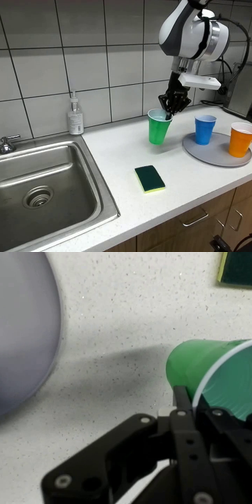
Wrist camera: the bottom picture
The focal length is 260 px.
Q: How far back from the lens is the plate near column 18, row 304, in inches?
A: around 10.5 in
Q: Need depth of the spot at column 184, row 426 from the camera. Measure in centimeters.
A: around 11.1 cm
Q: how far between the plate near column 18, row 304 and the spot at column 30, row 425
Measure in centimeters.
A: around 15.0 cm
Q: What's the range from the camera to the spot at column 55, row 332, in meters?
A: around 0.278 m
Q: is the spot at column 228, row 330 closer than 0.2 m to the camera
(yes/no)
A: no
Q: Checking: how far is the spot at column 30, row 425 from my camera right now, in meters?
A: around 0.332 m
